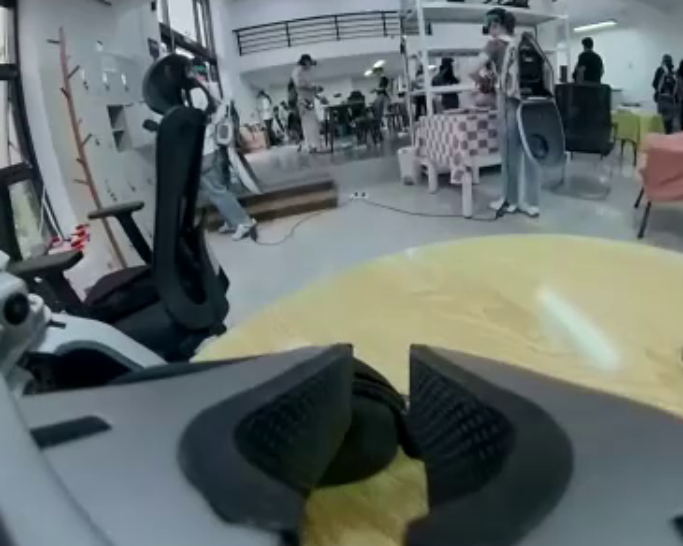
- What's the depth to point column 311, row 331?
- About 0.25 m.
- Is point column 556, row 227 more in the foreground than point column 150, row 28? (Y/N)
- Y.
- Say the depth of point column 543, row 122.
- About 1.36 m.
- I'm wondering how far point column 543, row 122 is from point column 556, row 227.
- About 0.74 m.
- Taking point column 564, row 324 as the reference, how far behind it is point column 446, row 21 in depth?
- About 1.99 m.
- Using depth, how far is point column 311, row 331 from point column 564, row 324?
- About 0.21 m.
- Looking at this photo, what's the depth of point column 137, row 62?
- About 2.19 m.
